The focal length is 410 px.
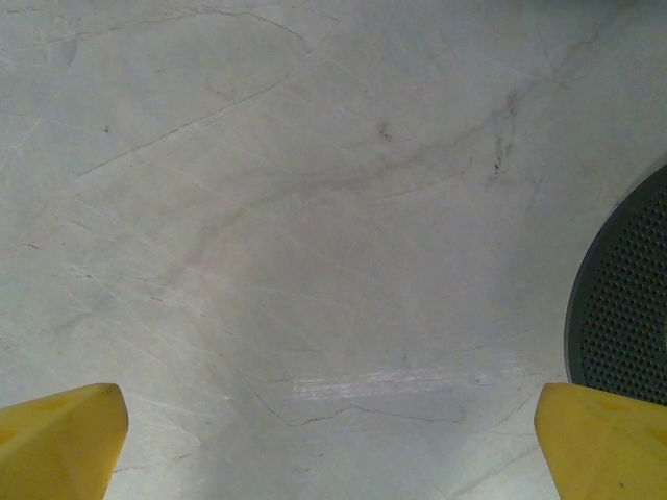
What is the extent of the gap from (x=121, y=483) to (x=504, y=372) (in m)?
0.214

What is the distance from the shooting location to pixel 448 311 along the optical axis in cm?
21.0

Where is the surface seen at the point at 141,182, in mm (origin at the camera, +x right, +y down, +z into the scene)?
(-85, -31, 186)

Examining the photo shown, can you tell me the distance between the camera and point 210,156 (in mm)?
186

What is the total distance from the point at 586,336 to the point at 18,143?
0.291 metres

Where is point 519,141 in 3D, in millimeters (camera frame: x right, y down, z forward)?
(92, -53, 195)

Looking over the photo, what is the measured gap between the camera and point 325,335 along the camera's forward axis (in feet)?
0.681

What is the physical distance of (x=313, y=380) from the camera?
8.35 inches

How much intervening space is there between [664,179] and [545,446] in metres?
0.179

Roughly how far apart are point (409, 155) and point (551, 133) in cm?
7.1

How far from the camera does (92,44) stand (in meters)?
0.173

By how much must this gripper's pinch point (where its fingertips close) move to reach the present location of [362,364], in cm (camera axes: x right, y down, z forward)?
(1.7, 2.3, 12.0)

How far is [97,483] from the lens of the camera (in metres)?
0.084

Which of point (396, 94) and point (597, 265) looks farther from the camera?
point (597, 265)

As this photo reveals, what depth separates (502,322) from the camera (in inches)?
8.42

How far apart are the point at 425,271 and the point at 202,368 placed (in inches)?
4.82

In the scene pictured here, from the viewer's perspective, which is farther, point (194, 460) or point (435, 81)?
point (194, 460)

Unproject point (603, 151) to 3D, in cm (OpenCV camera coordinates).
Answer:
(13.6, -4.9, 19.9)

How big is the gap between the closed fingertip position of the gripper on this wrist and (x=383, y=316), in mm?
118

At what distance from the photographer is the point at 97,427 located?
84 millimetres

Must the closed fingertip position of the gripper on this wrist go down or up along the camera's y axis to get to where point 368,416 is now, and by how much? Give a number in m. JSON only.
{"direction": "down", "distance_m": 0.053}

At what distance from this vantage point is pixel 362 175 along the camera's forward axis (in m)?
0.193

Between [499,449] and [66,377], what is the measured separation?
9.23 inches

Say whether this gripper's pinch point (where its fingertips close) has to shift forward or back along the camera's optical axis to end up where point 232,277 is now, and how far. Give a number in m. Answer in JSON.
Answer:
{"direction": "forward", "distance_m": 0.105}
